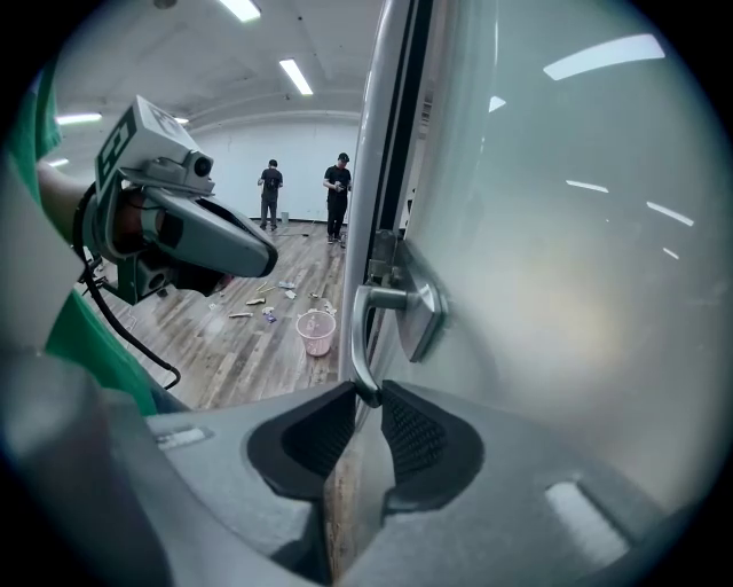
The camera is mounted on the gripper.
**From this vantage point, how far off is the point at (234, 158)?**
126.9 in

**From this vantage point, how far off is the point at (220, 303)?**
58.4 in

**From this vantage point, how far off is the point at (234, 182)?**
139.2 in

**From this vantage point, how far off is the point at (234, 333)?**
48.4 in

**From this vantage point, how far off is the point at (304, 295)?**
70.9 in

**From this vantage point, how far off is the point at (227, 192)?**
142.5 in

